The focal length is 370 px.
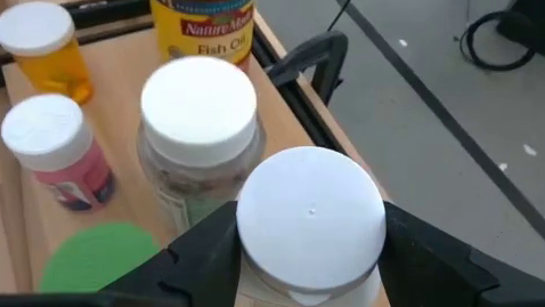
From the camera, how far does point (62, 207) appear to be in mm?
244

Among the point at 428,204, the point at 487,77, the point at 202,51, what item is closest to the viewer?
the point at 202,51

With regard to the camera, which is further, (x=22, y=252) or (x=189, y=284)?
(x=22, y=252)

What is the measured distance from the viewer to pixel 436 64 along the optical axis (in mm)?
1690

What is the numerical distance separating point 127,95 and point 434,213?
3.999 feet

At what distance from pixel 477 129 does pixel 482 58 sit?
0.45 m

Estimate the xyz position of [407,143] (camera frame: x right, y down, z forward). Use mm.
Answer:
(525, -40, 1427)

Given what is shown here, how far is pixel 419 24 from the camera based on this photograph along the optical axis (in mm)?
1841

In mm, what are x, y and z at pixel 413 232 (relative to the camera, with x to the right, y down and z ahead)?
(32, 18, 82)

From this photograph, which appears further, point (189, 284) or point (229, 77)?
point (229, 77)

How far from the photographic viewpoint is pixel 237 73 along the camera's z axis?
0.17 metres

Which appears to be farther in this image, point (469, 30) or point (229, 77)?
point (469, 30)

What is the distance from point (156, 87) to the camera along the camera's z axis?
0.520ft

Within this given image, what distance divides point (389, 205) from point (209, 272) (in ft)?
0.18

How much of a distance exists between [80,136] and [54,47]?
8.5 cm

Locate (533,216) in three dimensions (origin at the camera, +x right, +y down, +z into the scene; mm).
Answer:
(945, 227, 1318)

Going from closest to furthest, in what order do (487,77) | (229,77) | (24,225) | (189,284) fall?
(189,284)
(229,77)
(24,225)
(487,77)

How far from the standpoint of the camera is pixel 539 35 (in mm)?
1751

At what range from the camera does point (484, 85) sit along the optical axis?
165.5 centimetres

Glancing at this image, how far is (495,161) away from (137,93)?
1.50 meters

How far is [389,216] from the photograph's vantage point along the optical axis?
0.09m

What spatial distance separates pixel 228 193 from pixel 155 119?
2.05 inches

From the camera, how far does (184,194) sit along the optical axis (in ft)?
0.57
